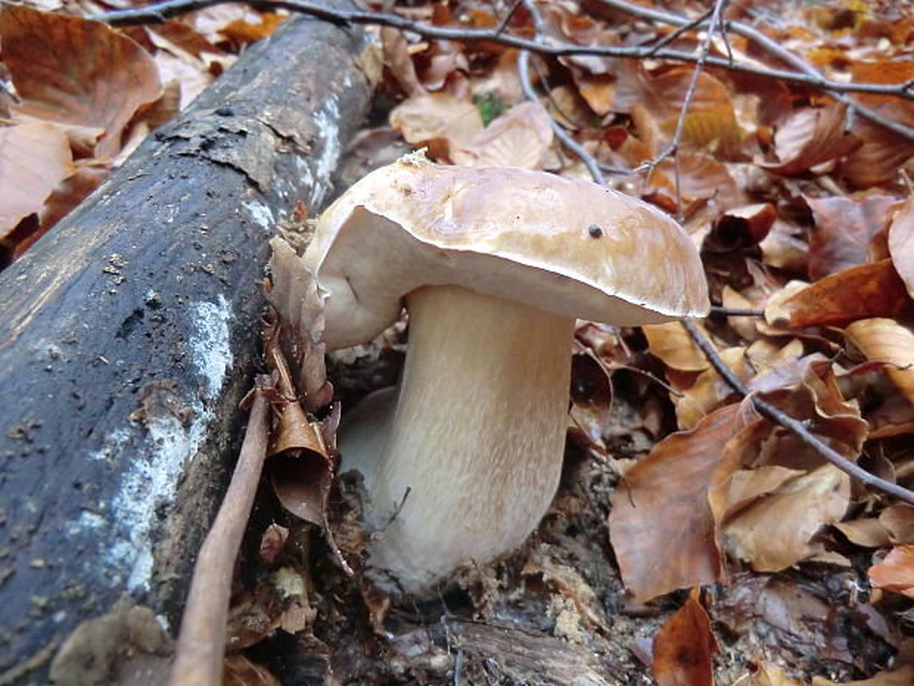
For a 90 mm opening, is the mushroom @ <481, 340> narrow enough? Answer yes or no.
no

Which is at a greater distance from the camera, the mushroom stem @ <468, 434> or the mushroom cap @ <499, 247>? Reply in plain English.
The mushroom stem, I'd say.

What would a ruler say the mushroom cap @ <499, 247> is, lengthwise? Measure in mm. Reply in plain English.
It's about 95 mm long.

